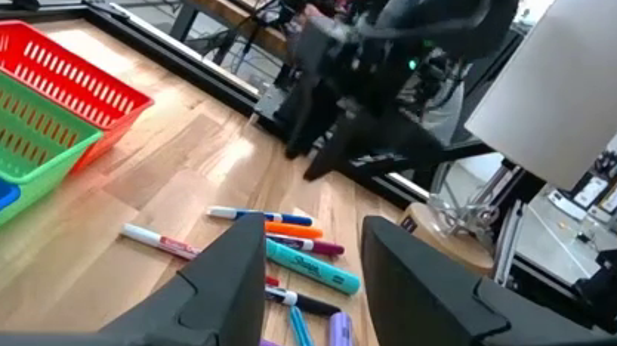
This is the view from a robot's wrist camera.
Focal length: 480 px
In image terms, the vertical direction the blue marker near (224, 212) must move to reach the red basket near (3, 42) is up.
Toward the teal marker near (286, 256), the red basket near (3, 42) must move in the image in this vertical direction: down.
Best lateral move for the gripper to clear the red basket near (3, 42): right.
The blue marker near (224, 212) sits, compared with the red basket near (3, 42), to the right in the photo.
compared to the teal marker near (286, 256), the red basket near (3, 42) is more to the left in this shot.
